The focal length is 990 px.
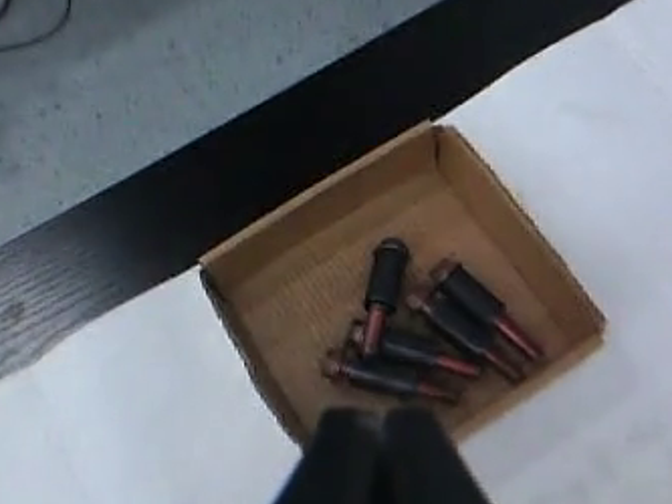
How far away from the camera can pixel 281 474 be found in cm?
50.7

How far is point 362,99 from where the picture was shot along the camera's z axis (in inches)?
22.36

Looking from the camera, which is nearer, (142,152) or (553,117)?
(553,117)

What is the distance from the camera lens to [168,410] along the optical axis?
521mm

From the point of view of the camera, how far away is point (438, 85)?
1.862 ft

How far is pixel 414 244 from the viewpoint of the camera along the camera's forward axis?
21.15 inches

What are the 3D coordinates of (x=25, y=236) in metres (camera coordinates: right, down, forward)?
(-0.171, -0.009, 0.557)

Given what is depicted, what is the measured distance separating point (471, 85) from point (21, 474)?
317 millimetres

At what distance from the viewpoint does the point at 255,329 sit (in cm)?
53.0

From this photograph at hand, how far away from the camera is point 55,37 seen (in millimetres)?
1493

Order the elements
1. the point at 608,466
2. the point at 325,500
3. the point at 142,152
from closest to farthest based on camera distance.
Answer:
the point at 325,500
the point at 608,466
the point at 142,152

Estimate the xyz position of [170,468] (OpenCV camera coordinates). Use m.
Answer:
(-0.083, 0.108, 0.512)

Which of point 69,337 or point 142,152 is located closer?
point 69,337

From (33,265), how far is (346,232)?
0.561ft

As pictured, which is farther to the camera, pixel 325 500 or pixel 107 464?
pixel 107 464

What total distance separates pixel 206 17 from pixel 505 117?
1015 millimetres

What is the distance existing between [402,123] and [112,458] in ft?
0.776

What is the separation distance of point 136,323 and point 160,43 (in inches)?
40.08

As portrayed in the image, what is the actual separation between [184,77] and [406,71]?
0.938 meters

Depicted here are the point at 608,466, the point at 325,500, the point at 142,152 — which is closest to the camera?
the point at 325,500

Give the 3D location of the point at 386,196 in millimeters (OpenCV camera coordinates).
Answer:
(28, -31, 547)

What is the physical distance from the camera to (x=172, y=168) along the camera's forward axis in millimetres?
564

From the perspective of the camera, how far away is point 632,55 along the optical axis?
56.3 centimetres
